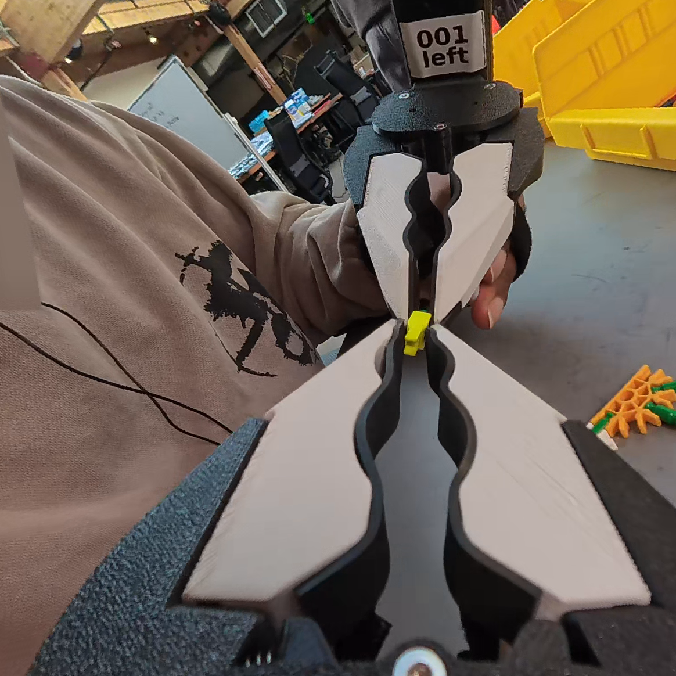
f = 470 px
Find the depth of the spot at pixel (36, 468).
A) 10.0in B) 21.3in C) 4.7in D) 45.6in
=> A) 10.0in
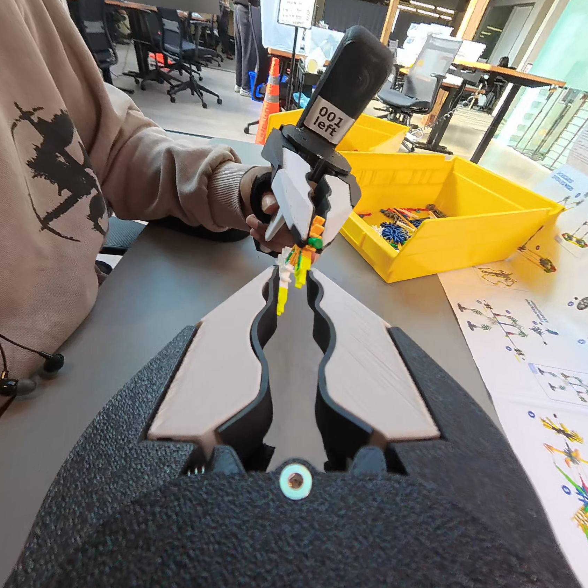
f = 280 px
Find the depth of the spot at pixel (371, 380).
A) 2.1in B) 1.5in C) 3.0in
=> C) 3.0in
